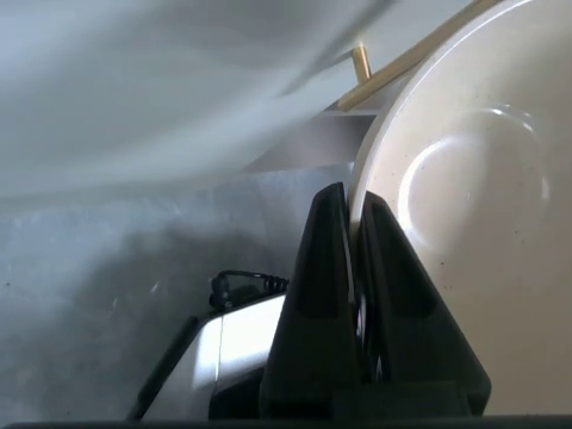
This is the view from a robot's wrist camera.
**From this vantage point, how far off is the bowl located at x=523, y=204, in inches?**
6.2 in or so.

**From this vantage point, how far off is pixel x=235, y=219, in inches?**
30.4 in or so.

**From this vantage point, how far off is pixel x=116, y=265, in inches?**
26.9 in or so.

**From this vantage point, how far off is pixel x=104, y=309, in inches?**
26.6 in or so.

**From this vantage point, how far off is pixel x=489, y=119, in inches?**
5.8 in or so.

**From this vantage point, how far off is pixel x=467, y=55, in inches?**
4.8 in or so.

